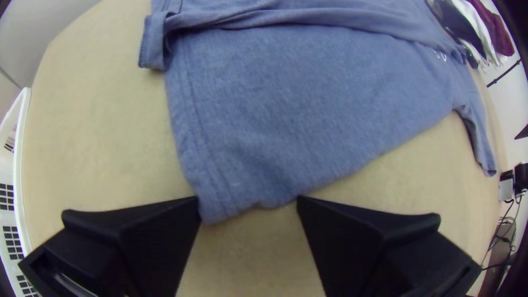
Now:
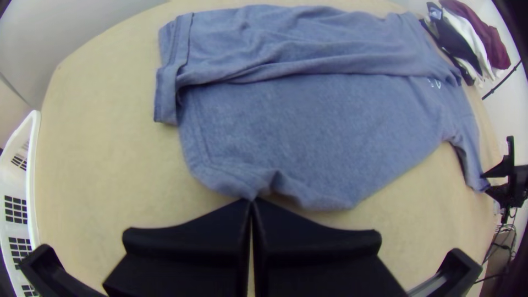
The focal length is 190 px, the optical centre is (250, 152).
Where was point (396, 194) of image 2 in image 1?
[412, 156]
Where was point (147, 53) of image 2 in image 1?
[138, 14]
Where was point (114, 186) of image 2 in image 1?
[94, 146]
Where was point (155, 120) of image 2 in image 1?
[140, 64]
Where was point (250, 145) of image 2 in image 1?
[245, 88]
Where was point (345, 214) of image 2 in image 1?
[361, 172]
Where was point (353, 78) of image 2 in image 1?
[358, 33]
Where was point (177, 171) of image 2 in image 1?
[161, 121]
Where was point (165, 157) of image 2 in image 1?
[148, 107]
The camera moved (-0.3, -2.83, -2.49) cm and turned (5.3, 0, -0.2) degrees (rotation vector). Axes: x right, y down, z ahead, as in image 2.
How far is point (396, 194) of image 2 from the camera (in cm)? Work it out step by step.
In image 1: (412, 156)
Lens distortion: too large to triangulate
Estimated depth: about 15.1 cm
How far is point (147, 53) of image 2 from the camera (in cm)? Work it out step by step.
In image 1: (138, 14)
Lens distortion: too large to triangulate
Estimated depth: about 20.3 cm
